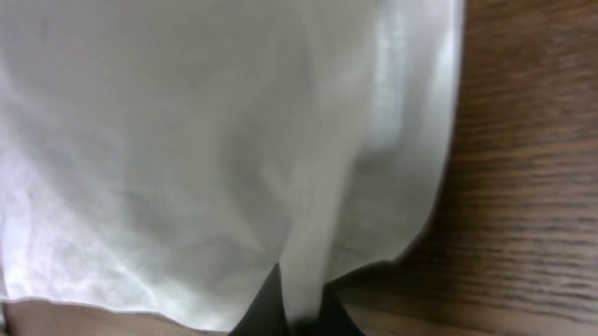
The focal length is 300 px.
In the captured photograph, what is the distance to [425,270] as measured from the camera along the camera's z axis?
0.08 m

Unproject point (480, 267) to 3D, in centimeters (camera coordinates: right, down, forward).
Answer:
(4.7, 2.6, 7.6)

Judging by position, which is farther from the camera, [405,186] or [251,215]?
[251,215]

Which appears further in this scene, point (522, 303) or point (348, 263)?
point (348, 263)

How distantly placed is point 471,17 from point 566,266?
6.0 centimetres

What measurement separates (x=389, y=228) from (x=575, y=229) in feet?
0.13

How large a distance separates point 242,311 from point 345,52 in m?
0.11

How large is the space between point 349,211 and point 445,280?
1.23 inches

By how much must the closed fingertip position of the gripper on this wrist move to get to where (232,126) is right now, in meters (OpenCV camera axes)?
(-0.022, -0.049, 0.011)

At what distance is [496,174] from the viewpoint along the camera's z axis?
71 mm

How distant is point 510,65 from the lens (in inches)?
2.58

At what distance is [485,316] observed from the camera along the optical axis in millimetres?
78

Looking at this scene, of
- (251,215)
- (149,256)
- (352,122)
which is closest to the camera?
(352,122)

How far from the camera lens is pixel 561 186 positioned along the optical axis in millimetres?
65

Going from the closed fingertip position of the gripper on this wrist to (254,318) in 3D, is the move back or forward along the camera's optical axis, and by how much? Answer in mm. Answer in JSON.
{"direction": "back", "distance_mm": 35}

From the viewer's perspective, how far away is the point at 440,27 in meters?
0.07

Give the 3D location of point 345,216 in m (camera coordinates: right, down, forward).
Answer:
(0.015, 0.015, 0.092)

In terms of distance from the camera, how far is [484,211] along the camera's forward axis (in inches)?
2.90

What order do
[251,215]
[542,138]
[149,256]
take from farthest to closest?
[149,256]
[251,215]
[542,138]

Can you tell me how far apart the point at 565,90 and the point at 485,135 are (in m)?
0.02

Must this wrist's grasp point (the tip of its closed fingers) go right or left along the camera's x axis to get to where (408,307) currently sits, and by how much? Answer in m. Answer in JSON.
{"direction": "right", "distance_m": 0.033}

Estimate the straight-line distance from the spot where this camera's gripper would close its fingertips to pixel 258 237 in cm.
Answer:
2.3

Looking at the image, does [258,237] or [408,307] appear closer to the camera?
[408,307]

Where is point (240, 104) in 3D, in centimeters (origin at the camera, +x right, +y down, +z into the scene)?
(-1.9, -2.1, 10.2)

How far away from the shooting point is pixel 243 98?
0.10 metres

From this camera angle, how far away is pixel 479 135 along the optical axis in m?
0.07
